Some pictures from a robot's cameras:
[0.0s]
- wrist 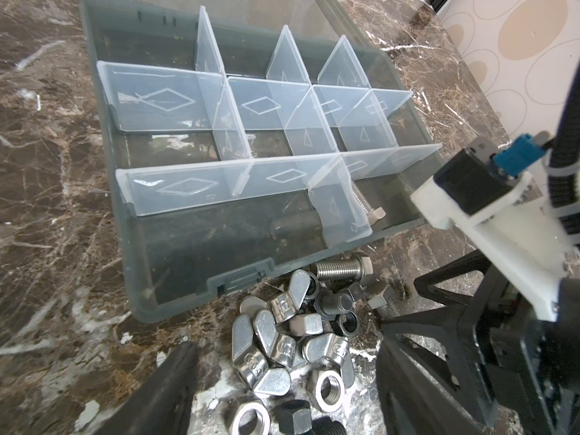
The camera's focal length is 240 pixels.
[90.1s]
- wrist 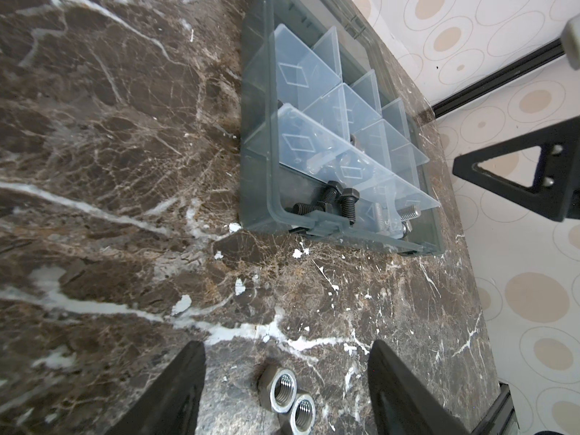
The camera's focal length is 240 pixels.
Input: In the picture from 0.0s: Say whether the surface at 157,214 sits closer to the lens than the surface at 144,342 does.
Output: no
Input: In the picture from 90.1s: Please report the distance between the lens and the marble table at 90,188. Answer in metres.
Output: 0.123
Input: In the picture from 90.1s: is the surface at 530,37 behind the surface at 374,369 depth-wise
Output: yes
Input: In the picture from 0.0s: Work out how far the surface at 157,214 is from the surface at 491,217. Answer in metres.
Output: 0.212
